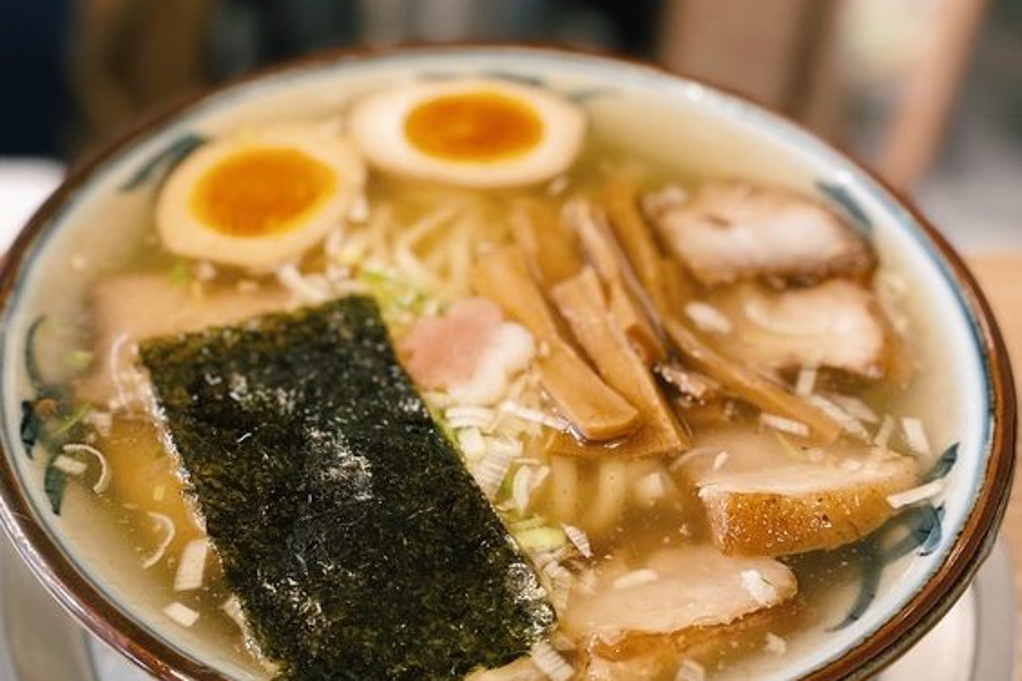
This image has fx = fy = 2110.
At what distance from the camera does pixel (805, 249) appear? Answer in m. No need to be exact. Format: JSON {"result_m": 0.45}
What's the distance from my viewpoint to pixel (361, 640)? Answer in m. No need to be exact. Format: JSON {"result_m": 0.38}
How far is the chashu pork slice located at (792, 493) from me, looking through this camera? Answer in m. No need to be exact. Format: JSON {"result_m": 0.40}
